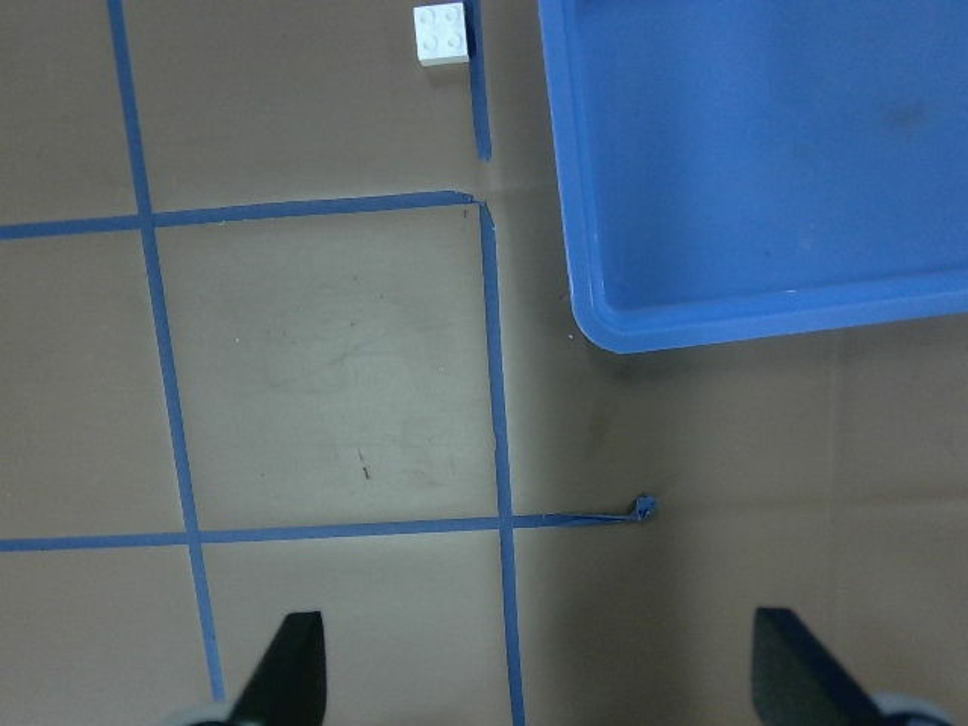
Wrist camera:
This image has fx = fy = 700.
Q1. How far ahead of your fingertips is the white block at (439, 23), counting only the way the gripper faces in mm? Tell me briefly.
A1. Still 311 mm.

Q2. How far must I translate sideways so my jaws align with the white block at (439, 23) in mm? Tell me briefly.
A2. From here, 44 mm to the left.

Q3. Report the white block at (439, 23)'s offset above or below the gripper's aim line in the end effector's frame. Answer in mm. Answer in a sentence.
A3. I'd say 244 mm up.

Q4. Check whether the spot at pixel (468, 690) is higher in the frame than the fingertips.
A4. No.

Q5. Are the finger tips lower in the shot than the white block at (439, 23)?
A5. Yes.

